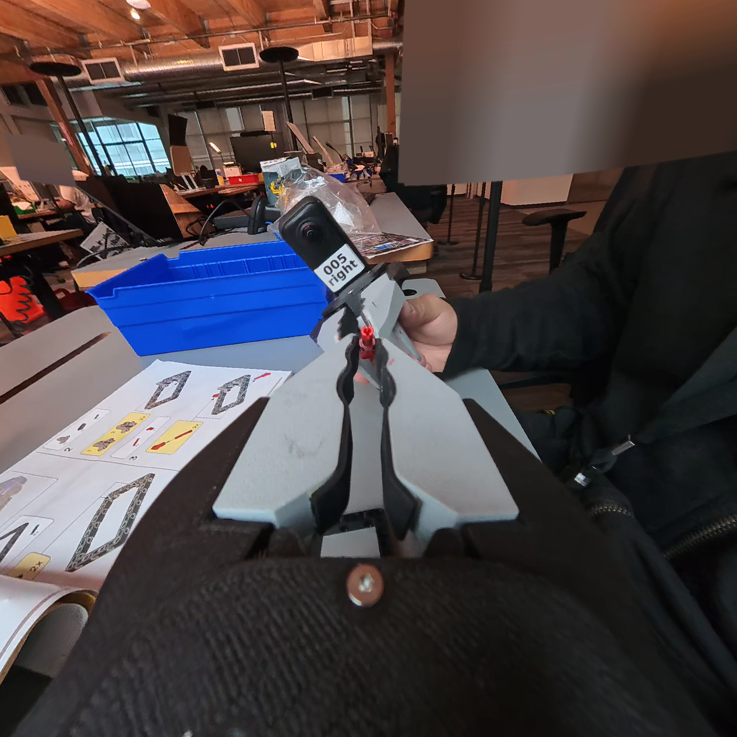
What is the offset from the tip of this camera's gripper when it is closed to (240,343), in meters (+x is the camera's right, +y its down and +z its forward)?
(-0.187, -0.021, 0.299)

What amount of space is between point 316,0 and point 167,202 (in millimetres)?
6439

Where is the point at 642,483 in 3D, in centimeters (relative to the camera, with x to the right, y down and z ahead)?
(18.4, 7.7, 20.8)

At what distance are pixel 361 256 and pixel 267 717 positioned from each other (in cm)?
28.9

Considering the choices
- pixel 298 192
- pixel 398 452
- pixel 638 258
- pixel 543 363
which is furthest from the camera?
pixel 298 192

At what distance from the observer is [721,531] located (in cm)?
16.7

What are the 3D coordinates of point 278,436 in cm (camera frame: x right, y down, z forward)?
(-2.4, 1.8, 8.2)

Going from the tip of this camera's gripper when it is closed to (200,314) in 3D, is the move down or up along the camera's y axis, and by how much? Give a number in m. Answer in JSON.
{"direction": "up", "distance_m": 0.057}

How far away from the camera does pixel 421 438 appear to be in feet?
0.267

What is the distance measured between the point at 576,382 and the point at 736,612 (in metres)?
0.262

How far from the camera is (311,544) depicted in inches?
7.33

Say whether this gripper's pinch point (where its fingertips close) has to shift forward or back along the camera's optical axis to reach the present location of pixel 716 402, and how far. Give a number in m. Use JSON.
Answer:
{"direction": "forward", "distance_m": 0.027}

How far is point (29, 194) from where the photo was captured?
389.6 centimetres

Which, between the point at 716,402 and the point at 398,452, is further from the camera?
the point at 716,402

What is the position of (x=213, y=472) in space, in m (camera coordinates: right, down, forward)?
(-0.036, 0.024, 0.072)

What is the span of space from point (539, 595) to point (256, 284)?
41.6 cm

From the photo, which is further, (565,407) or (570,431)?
(565,407)

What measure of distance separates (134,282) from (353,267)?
392 mm

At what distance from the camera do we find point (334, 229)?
0.268 metres

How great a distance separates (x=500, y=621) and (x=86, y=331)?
727 millimetres

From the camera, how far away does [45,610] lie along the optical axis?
0.458ft

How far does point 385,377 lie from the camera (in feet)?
0.350

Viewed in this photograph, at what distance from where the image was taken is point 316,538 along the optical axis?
193mm

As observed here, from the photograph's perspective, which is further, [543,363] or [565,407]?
[565,407]

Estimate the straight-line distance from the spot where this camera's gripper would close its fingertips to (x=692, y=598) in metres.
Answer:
0.216

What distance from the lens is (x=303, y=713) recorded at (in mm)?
38

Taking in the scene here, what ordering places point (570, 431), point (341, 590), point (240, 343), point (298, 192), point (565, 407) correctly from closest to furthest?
point (341, 590), point (570, 431), point (565, 407), point (240, 343), point (298, 192)
